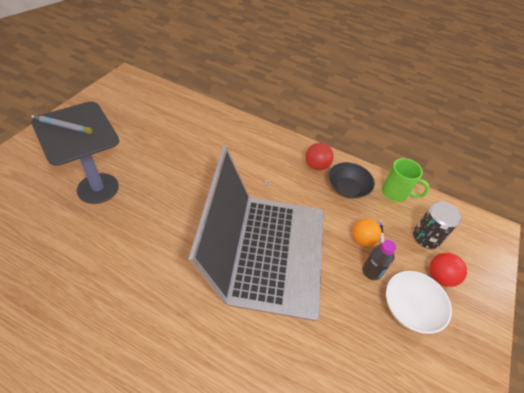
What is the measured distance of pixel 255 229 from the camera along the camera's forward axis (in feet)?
2.993

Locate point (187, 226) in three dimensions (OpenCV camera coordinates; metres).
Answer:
(-0.184, 0.074, 0.916)

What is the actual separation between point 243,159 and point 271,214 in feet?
0.712

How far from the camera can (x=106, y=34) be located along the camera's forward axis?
2684mm

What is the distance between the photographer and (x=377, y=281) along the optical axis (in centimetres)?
86.7

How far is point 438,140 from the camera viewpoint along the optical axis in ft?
7.429

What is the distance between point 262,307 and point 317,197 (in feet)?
1.166

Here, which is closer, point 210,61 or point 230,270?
point 230,270

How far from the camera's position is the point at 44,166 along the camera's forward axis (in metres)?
0.995

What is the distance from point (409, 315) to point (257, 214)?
1.384 feet

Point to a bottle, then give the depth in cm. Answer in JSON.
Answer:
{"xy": [379, 260], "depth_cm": 80.6}

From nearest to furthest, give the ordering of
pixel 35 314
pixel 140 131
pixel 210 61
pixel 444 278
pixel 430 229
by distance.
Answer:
pixel 35 314
pixel 444 278
pixel 430 229
pixel 140 131
pixel 210 61

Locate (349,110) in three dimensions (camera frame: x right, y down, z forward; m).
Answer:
(0.561, -0.556, 2.376)

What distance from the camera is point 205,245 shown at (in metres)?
0.712

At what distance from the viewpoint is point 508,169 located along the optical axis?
2.153 meters

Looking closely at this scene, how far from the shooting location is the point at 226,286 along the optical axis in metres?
0.789

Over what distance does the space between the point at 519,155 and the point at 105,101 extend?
232.5 cm

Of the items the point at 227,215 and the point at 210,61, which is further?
the point at 210,61

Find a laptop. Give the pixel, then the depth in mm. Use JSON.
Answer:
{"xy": [259, 248], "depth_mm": 879}
